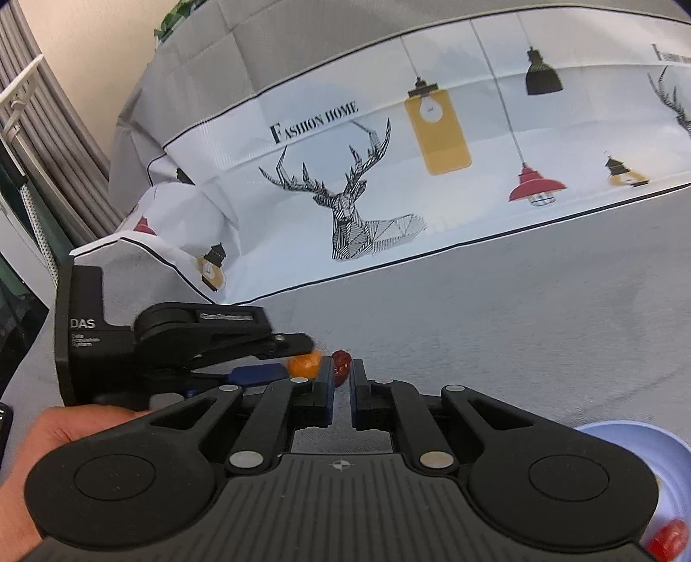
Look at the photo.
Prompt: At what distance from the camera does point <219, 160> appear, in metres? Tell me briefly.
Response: Looking through the camera, point <219, 160> is about 0.426 m away.

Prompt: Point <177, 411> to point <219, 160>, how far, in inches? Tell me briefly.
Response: Measured in 3D, the distance from point <177, 411> to point <219, 160> is 17.3 in.

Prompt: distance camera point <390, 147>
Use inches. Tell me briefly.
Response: Point <390, 147> appears at a camera distance of 15.6 in.

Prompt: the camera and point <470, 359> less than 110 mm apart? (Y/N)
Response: N

